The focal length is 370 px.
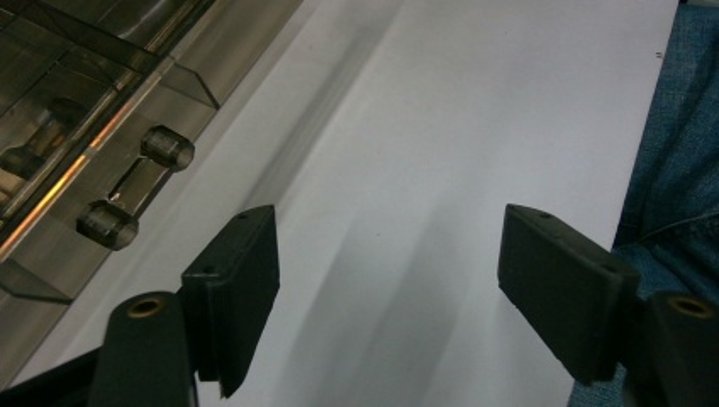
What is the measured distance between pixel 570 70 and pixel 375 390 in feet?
0.504

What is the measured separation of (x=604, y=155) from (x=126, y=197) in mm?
166

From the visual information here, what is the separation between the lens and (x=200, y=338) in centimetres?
6.4

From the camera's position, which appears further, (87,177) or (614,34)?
(614,34)

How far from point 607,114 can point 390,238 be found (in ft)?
0.342

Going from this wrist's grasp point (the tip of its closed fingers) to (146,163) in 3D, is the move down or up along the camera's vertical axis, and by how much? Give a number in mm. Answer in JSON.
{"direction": "up", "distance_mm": 19}

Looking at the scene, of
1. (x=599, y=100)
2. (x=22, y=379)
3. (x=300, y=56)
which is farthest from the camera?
(x=300, y=56)

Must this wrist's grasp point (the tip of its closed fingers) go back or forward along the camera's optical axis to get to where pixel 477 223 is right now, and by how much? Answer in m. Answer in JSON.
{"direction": "forward", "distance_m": 0.024}

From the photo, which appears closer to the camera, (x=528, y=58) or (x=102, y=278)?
(x=102, y=278)

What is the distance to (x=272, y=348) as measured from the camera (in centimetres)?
12.6

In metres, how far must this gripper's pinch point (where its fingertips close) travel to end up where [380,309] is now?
0.033

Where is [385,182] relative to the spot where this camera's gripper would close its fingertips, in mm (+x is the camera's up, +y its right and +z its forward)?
(16, 1, 33)

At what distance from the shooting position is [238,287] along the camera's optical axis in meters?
0.066

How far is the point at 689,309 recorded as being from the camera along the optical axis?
6.5 centimetres

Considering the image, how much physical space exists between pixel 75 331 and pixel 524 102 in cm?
19.7

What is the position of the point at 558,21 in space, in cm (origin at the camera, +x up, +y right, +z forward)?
(8.6, 9.3, 17.1)

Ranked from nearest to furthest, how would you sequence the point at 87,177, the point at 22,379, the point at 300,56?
1. the point at 87,177
2. the point at 22,379
3. the point at 300,56

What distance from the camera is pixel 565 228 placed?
8.4 cm

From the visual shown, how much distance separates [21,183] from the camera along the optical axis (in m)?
0.140

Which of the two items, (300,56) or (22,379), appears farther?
(300,56)

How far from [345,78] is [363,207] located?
0.065 metres

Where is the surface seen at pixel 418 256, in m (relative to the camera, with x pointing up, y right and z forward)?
(-0.019, 0.021, 0.134)

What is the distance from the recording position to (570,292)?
0.075 meters

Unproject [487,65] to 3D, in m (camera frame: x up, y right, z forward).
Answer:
(0.062, 0.057, 0.165)

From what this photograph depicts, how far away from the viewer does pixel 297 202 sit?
14.6 cm

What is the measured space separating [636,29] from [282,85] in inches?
6.46

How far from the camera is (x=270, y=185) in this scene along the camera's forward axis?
0.492ft
